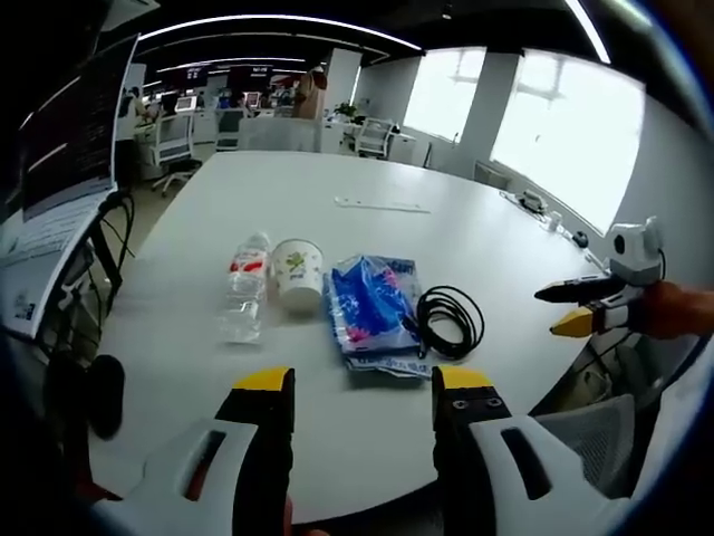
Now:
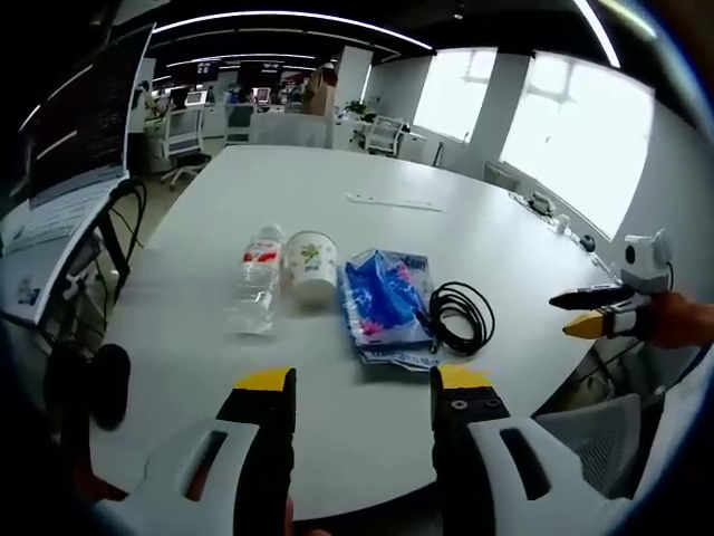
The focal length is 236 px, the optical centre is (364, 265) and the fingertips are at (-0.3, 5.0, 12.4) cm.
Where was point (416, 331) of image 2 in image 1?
[403, 336]
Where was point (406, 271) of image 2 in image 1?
[393, 276]
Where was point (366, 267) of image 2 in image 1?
[352, 273]
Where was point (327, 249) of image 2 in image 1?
[312, 257]
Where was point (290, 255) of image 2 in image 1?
[276, 263]
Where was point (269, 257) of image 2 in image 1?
[255, 266]
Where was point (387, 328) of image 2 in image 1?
[373, 335]
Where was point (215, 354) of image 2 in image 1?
[206, 363]
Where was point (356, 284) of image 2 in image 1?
[342, 290]
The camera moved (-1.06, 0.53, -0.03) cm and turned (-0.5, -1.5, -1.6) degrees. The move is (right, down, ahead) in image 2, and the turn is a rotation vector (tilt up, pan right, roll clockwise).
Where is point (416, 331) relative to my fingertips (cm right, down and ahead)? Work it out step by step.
In image 1: (403, 336)
Lens distortion: small
Without the rotation = (403, 336) rotated by (0.5, 1.5, 1.6) degrees = (407, 335)
Shift in x = 407 - 416 = -9 px, too small to triangulate
Depth by eye ≈ 25.1 cm
Right of the camera ≈ 5.8 cm
Down from the camera ≈ 7.2 cm
Offset = (right, down, depth) - fingertips = (5.8, 7.2, 25.1) - (-0.3, 5.0, 12.4) = (6.1, 2.2, 12.7) cm
Is that point where the fingertips would close? no
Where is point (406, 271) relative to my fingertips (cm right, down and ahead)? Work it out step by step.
In image 1: (393, 276)
Lens distortion: small
Without the rotation = (393, 276) rotated by (0.5, 1.5, 1.6) degrees = (399, 275)
Shift in x = 399 - 406 = -7 px, too small to triangulate
Depth by eye ≈ 34.9 cm
Right of the camera ≈ 6.4 cm
Down from the camera ≈ 0.9 cm
Offset = (right, down, depth) - fingertips = (6.4, 0.9, 34.9) - (-0.3, 5.0, 12.4) = (6.7, -4.1, 22.5) cm
Is that point where the fingertips would close? no
